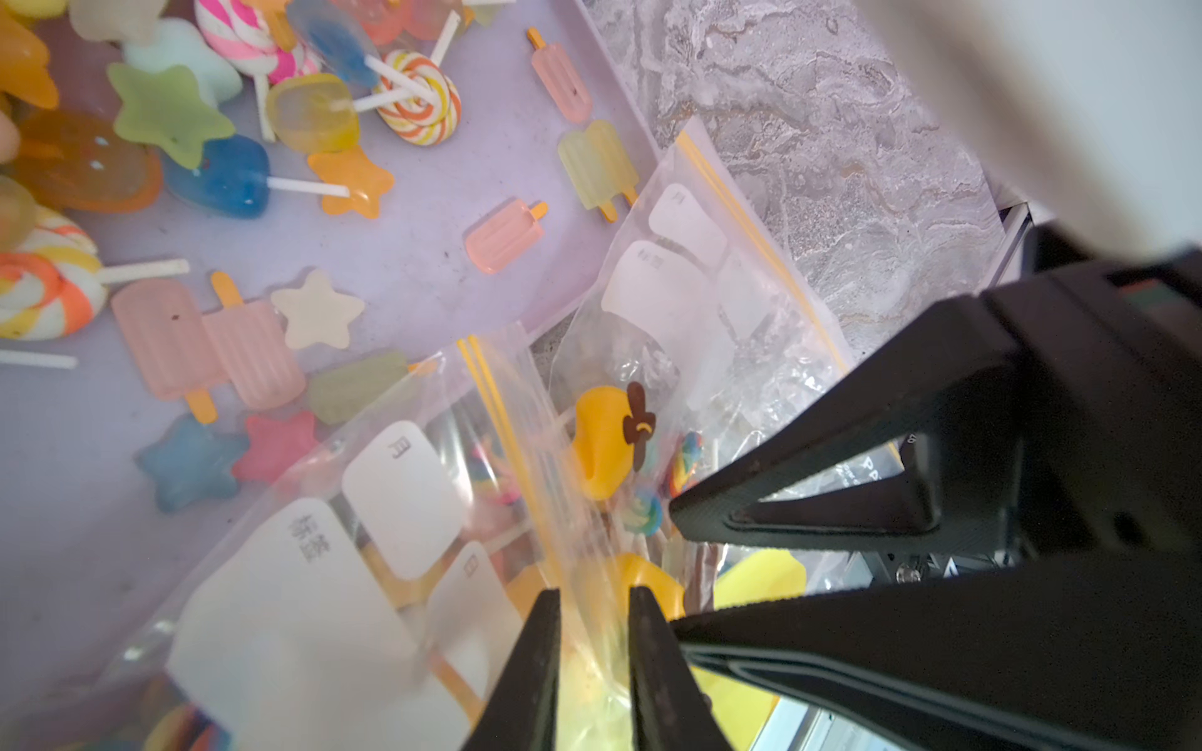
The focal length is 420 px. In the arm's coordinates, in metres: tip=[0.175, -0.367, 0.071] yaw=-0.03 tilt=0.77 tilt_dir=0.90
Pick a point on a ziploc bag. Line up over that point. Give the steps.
Ziploc bag: at (335, 634)
Spot straight below the gripper: (585, 599)
Error right in the picture ≈ -0.050 m
Error up in the picture ≈ 0.003 m
Picture right, in the arm's axes = (cos(yaw), sin(yaw)) = (cos(-0.03), sin(-0.03)) = (1.000, -0.030)
Picture up, in the arm's axes = (-sin(yaw), cos(yaw)) = (0.030, 1.000)
Move = error right × picture right + error up × picture up = -0.050 × (1.000, -0.030) + 0.003 × (0.030, 1.000) = (-0.050, 0.005) m
Target = tip + move = (0.175, -0.367) + (-0.050, 0.005) = (0.125, -0.362) m
Length of the move = √((-0.050)² + 0.005²) = 0.050 m
Lined up already (within 0.02 m)? 0.050 ≥ 0.02, so no
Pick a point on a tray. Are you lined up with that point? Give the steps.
Tray: at (102, 582)
Spot straight below the gripper: (585, 599)
Error right in the picture ≈ -0.099 m
Error up in the picture ≈ 0.004 m
Picture right, in the arm's axes = (cos(yaw), sin(yaw)) = (cos(-0.03), sin(-0.03)) = (1.000, -0.030)
Picture up, in the arm's axes = (-sin(yaw), cos(yaw)) = (0.030, 1.000)
Move = error right × picture right + error up × picture up = -0.099 × (1.000, -0.030) + 0.004 × (0.030, 1.000) = (-0.099, 0.007) m
Target = tip + move = (0.175, -0.367) + (-0.099, 0.007) = (0.076, -0.360) m
Length of the move = √((-0.099)² + 0.007²) = 0.099 m
Lined up (within 0.02 m)? 0.099 ≥ 0.02, so no
